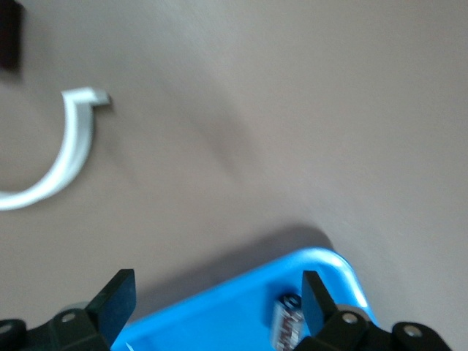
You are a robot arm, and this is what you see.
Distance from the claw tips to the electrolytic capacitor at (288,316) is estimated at 4.8 in.
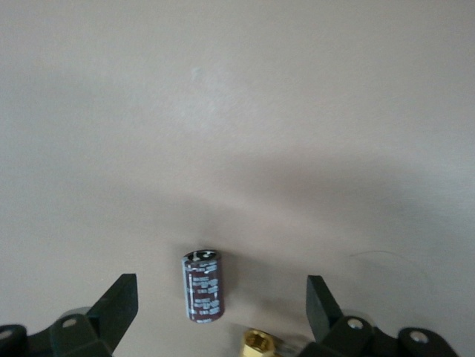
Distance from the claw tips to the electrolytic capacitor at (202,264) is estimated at 1.9 in.
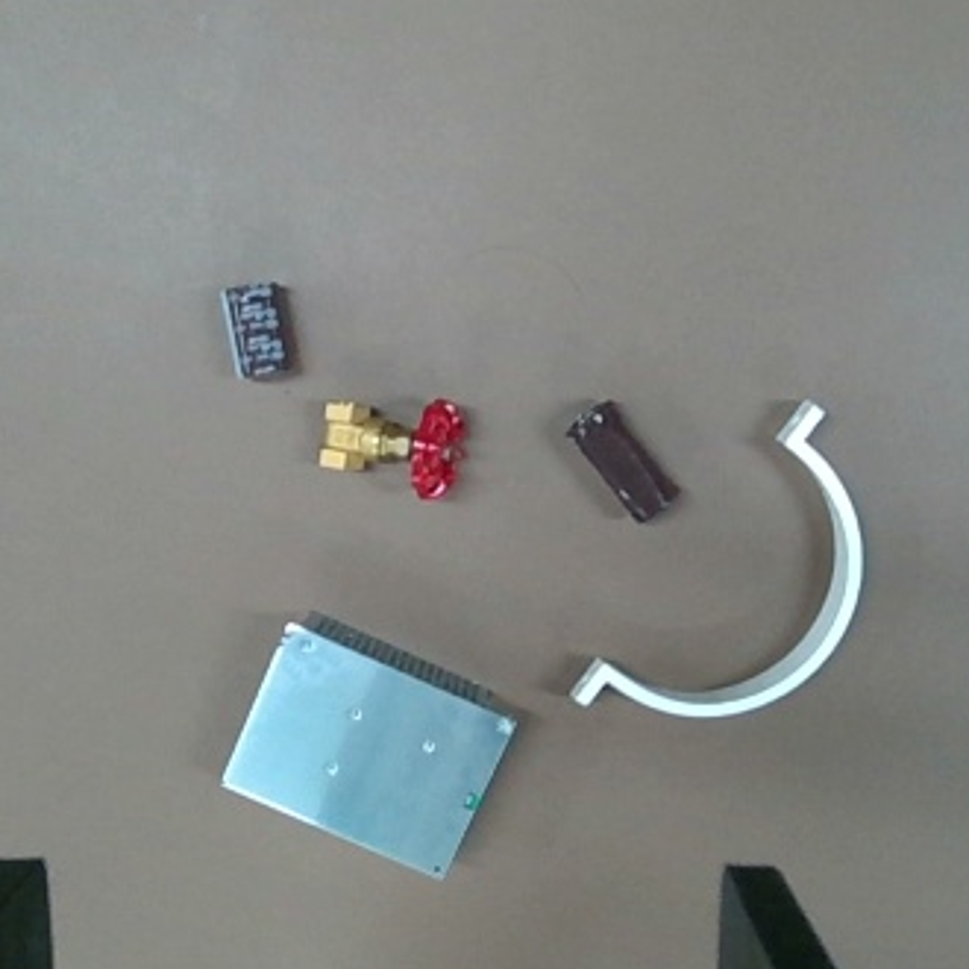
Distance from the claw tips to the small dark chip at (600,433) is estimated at 17.3 in.
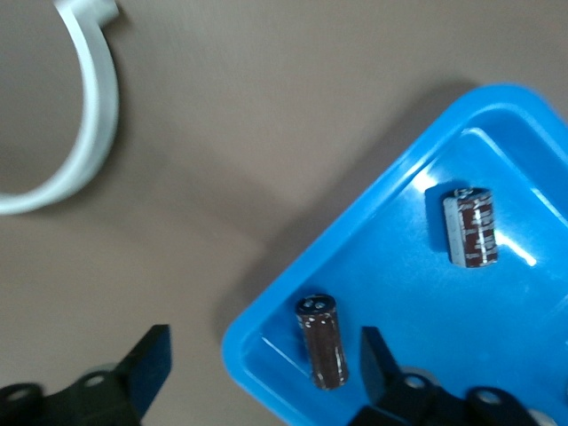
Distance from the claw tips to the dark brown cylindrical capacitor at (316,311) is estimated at 3.0 in.
